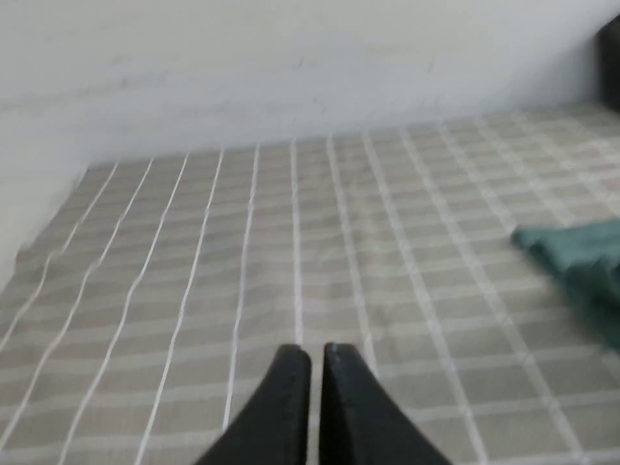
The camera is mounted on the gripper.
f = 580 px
1. For the surface at column 478, row 444 and the surface at column 23, row 176, whose distance to the camera is larger? Answer in a sentence.
Of the surface at column 478, row 444 and the surface at column 23, row 176, the more remote from the camera is the surface at column 23, row 176.
2. Give me the range from the camera to the surface at column 552, row 136. Answer in a sentence.
The scene depth at the surface at column 552, row 136 is 0.671 metres.
3. what's the gap in depth from the surface at column 604, row 274 to the surface at column 32, row 62
Answer in a sentence.
The distance from the camera to the surface at column 32, row 62 minus the distance to the surface at column 604, row 274 comes out to 0.421 metres.
